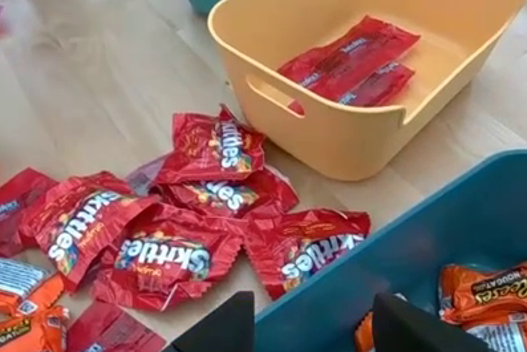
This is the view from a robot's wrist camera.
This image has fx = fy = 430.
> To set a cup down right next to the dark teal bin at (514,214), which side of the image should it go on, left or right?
right
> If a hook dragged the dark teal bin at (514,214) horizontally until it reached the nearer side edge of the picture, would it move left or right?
right
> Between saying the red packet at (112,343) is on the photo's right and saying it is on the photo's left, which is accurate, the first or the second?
the second
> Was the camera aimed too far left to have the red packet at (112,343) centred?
no
